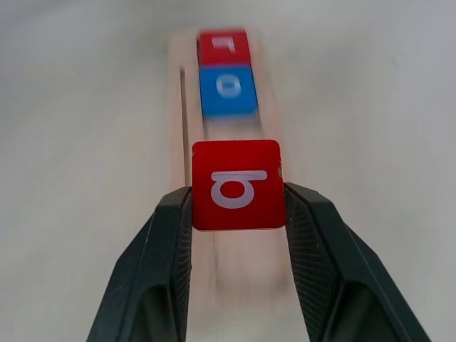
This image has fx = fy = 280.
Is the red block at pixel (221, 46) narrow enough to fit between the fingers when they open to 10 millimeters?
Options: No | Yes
No
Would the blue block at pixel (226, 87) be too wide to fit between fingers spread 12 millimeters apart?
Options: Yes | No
Yes
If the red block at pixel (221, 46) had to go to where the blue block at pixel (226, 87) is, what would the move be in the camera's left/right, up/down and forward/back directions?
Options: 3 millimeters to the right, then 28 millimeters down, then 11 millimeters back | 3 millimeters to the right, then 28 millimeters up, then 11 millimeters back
3 millimeters to the right, then 28 millimeters down, then 11 millimeters back
